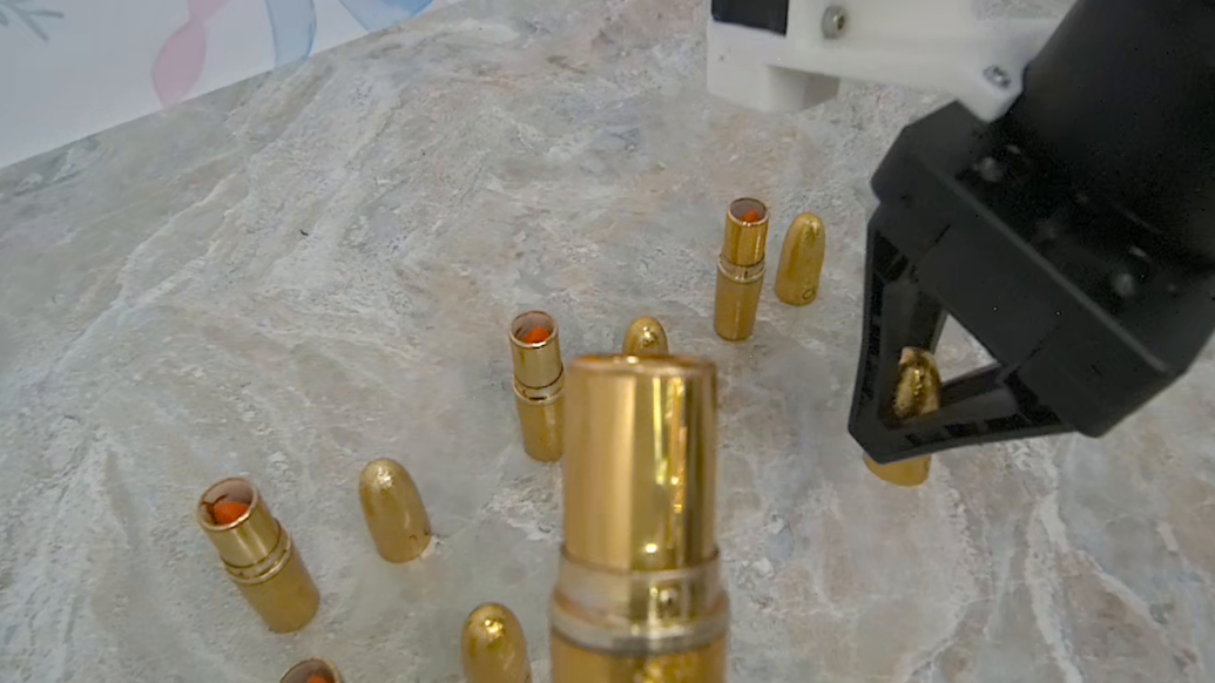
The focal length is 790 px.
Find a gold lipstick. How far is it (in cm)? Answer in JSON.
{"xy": [635, 592], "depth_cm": 7.7}
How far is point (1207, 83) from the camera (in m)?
0.14
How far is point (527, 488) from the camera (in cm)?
29.5
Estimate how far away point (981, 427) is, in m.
0.21
